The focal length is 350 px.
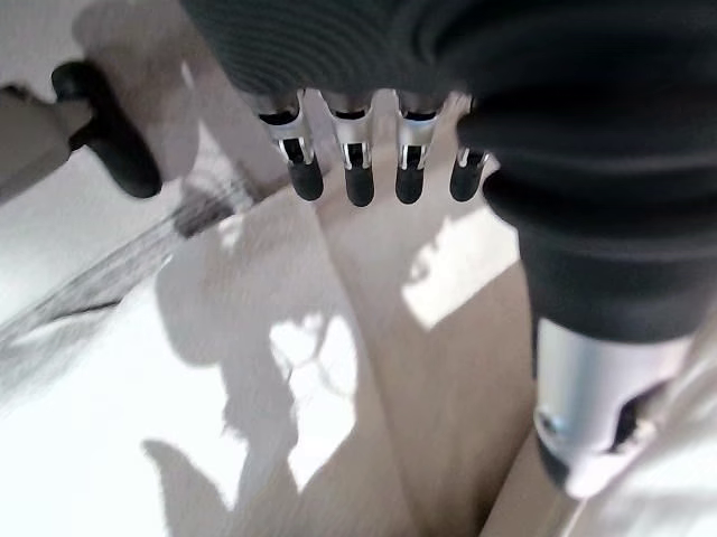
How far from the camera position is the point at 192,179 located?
56.2 cm

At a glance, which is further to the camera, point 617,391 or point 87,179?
point 87,179

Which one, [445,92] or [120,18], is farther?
[120,18]

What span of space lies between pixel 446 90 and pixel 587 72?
0.088ft

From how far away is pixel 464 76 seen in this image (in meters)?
0.063

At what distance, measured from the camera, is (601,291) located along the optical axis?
7.5 cm

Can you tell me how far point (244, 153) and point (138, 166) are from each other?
0.511 feet

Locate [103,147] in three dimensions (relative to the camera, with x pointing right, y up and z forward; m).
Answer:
(-0.385, 0.208, 0.516)

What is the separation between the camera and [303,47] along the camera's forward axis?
0.070 meters

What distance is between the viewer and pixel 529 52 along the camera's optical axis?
5.3 cm

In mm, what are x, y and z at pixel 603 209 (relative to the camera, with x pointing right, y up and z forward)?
(42, 14, 63)

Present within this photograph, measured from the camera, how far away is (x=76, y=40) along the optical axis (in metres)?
0.484

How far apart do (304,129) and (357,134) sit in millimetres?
36

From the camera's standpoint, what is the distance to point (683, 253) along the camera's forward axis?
6.1cm

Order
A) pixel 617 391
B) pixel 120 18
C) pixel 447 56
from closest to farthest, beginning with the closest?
pixel 447 56
pixel 617 391
pixel 120 18

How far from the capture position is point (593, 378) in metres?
0.093

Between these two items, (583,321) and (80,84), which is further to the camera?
(80,84)

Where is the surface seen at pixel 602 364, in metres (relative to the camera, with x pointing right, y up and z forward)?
(0.060, -0.019, 0.089)

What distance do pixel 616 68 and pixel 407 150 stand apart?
12.7 cm

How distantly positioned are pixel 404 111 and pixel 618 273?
109mm

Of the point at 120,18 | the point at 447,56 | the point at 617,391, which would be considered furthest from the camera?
the point at 120,18

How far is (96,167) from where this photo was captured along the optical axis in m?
0.521

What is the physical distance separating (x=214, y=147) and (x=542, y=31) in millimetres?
601
